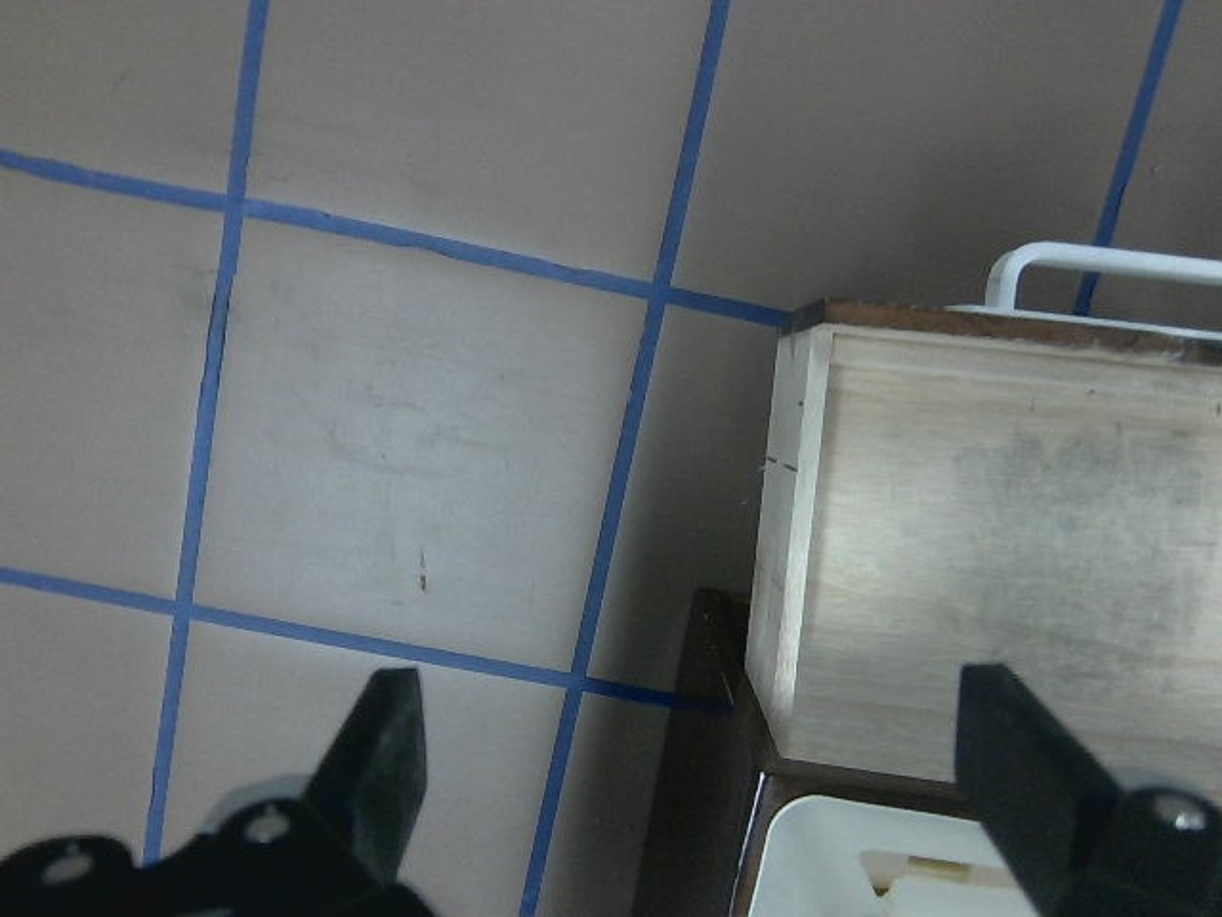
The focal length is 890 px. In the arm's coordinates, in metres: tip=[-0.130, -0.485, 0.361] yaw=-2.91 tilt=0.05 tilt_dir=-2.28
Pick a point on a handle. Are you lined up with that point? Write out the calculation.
Handle: pixel (1066, 256)
Going straight down, the gripper lands at: (633, 414)
Gap right in the picture ≈ 0.172 m
Gap up in the picture ≈ 0.079 m
Picture right, in the arm's axes = (cos(yaw), sin(yaw)) = (cos(-2.91), sin(-2.91)) = (-0.973, -0.230)
Picture up, in the arm's axes = (-sin(yaw), cos(yaw)) = (0.230, -0.973)
Move = gap right × picture right + gap up × picture up = 0.172 × (-0.973, -0.230) + 0.079 × (0.230, -0.973) = (-0.149, -0.116) m
Goal = tip + move = (-0.130, -0.485) + (-0.149, -0.116) = (-0.279, -0.601) m
Distance to move = √((-0.149)² + (-0.116)²) = 0.189 m
Lined up (within 0.02 m)? 0.189 ≥ 0.02, so no
